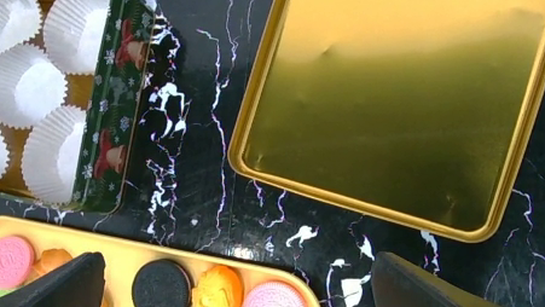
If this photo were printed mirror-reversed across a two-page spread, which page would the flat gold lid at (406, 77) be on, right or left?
left
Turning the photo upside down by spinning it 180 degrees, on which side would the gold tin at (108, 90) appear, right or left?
right
